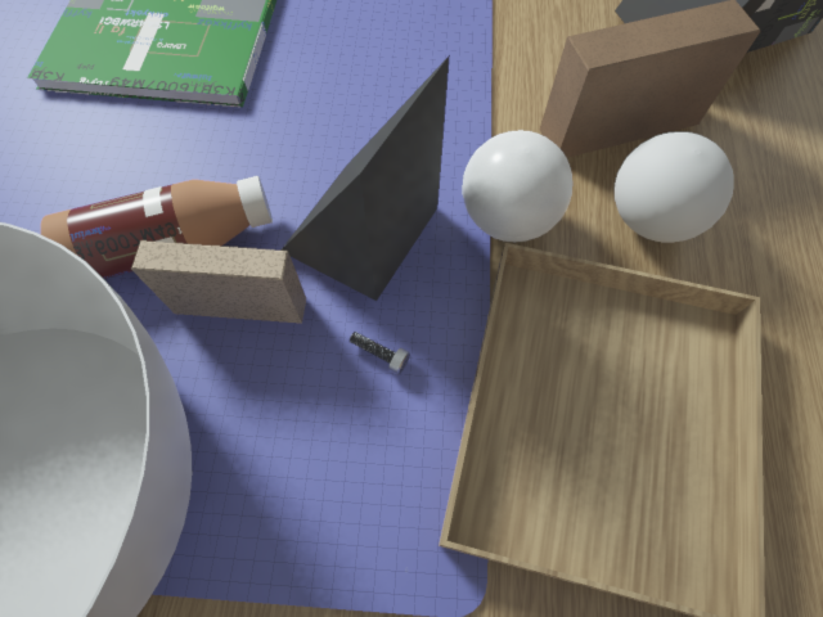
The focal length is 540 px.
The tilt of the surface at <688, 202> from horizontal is 51 deg.
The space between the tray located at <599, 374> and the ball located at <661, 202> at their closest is 27 millimetres.
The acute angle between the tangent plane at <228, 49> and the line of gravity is 90 deg.
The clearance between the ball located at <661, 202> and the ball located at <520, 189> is 31 millimetres.
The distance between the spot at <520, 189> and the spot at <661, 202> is 85 millimetres.
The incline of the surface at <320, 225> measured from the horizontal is 90 deg.
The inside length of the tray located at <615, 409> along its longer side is 169 millimetres.
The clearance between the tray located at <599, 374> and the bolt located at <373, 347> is 40 millimetres.
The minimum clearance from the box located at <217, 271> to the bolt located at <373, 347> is 33 millimetres.
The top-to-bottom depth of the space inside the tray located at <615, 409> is 21 millimetres.
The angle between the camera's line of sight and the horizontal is 65 deg.
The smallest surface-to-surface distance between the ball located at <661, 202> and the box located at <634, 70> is 31 millimetres.
